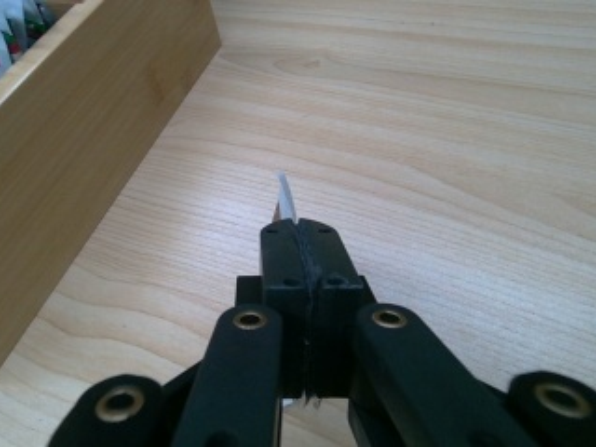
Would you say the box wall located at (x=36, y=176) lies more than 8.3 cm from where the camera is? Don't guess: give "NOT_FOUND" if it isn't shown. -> Yes.
